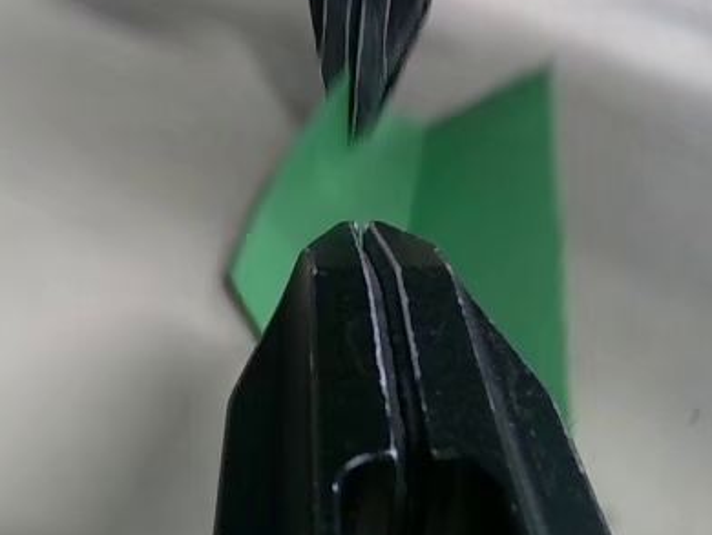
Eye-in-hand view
Is it more than 37 cm from the camera to point (681, 134)? Return a boolean.
Answer:
false
Is it more than 9 cm from the camera to point (488, 110)? Return a boolean.
Answer:
true
Is it more than 39 cm from the camera to point (214, 220)? Return a boolean.
Answer:
false
Is it more than 41 cm from the camera to point (649, 196)? Return a boolean.
Answer:
false
